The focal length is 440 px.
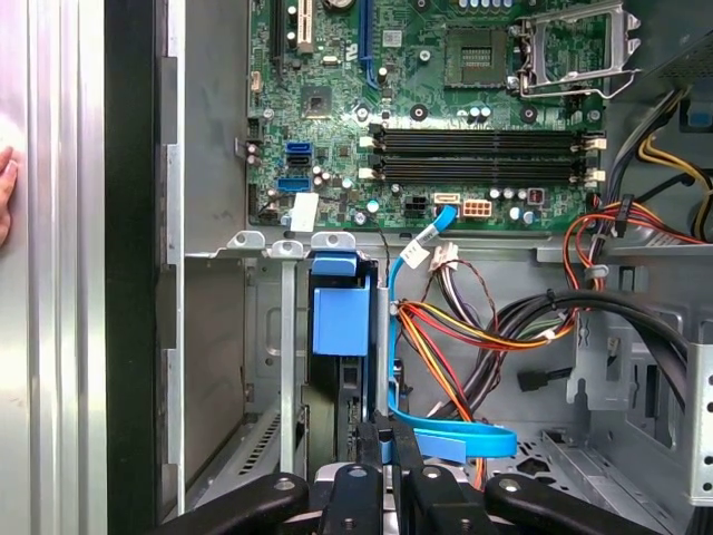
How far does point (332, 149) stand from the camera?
1.009 feet

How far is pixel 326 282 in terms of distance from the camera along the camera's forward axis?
173 millimetres

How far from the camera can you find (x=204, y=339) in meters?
0.244

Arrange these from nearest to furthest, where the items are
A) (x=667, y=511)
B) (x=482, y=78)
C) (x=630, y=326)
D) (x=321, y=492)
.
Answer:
(x=321, y=492) → (x=667, y=511) → (x=630, y=326) → (x=482, y=78)

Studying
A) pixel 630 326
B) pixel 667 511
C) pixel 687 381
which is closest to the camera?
pixel 687 381

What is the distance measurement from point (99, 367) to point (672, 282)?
391 mm

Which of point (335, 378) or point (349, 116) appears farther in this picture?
point (349, 116)

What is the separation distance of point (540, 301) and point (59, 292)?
35.5cm

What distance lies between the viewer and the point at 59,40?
0.336 metres

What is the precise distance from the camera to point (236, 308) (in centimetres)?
31.0

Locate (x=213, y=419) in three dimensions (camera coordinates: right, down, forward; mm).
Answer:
(-82, 83, 250)

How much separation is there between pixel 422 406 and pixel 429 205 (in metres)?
0.147

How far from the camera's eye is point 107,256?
0.158 metres

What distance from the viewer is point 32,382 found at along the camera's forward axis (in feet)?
1.141

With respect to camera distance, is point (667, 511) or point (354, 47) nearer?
point (667, 511)

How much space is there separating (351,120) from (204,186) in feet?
0.399

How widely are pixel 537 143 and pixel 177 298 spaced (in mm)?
249

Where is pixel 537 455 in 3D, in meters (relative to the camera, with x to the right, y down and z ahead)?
(0.121, 0.121, 0.292)

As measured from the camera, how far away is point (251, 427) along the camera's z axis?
0.944 feet

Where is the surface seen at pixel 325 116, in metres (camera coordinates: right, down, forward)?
(-0.021, -0.109, 0.307)

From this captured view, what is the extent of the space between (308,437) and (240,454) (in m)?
0.088

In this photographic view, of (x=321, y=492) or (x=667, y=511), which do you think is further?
(x=667, y=511)

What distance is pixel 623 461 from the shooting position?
0.877 ft
